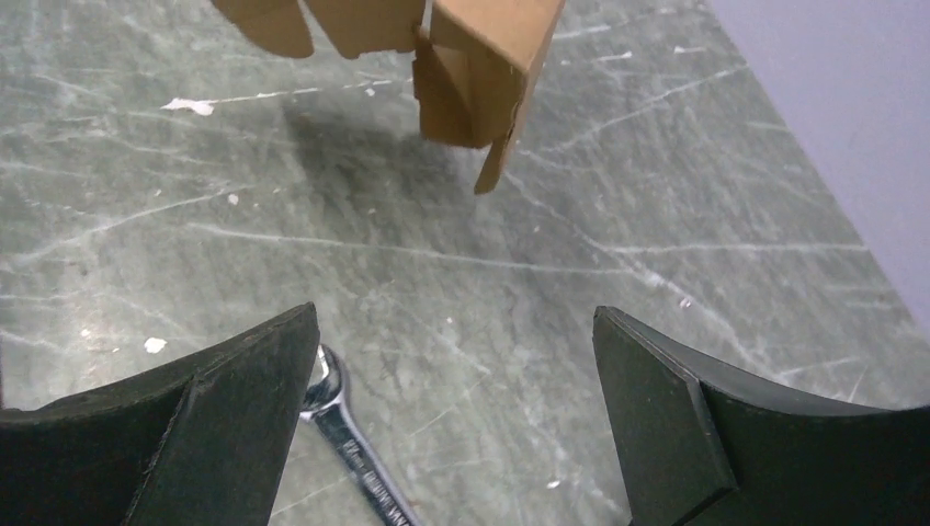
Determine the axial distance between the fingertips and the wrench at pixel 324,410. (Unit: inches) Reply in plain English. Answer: The forward offset of the wrench at pixel 324,410 from the gripper's fingertips along the tool axis is 1.3 inches.
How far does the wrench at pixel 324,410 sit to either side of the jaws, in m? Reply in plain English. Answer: To line the gripper up with the wrench at pixel 324,410, it needs to move 0.085 metres left.
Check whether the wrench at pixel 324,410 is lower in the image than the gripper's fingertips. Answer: Yes.
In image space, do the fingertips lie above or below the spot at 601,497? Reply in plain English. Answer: The fingertips appear above the spot at 601,497 in the image.
